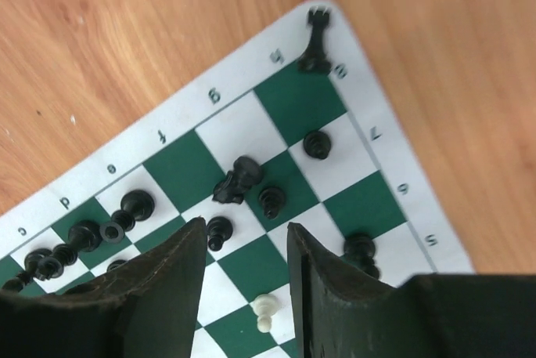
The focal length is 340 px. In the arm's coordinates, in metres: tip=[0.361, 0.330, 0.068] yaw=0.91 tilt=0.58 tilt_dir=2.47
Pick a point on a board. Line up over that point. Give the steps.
Board: at (246, 111)
Where the gripper would land: (249, 194)
Offset right in the image: about -0.001 m
Offset up in the image: about 0.046 m
Image right, in the arm's axes = (cos(yaw), sin(yaw)) = (cos(0.91), sin(0.91)) = (0.614, 0.790)
Image up, in the arm's axes = (-sin(yaw), cos(yaw)) = (-0.790, 0.614)
Move = offset right * image right + offset up * image up = -0.001 * (0.614, 0.790) + 0.046 * (-0.790, 0.614) = (-0.037, 0.027) m
New position = tip + move = (0.361, 0.330) + (-0.037, 0.027) = (0.324, 0.357) m
Distance to move = sqrt((-0.037)^2 + 0.027^2) = 0.046 m
Lined up already (within 0.02 m)? 0.046 >= 0.02, so no
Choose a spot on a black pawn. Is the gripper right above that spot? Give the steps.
Black pawn: at (219, 226)
Where the gripper would land: (249, 194)
Offset right in the image: about -0.018 m
Offset up in the image: about -0.018 m
Image right, in the arm's axes = (cos(yaw), sin(yaw)) = (cos(0.91), sin(0.91)) = (0.614, 0.790)
Image up, in the arm's axes = (-sin(yaw), cos(yaw)) = (-0.790, 0.614)
Move = offset right * image right + offset up * image up = -0.018 * (0.614, 0.790) + (-0.018) * (-0.790, 0.614) = (0.003, -0.025) m
New position = tip + move = (0.361, 0.330) + (0.003, -0.025) = (0.364, 0.305) m
Distance to move = sqrt(0.003^2 + (-0.025)^2) = 0.025 m
Lined up (within 0.02 m)? 0.025 >= 0.02, so no
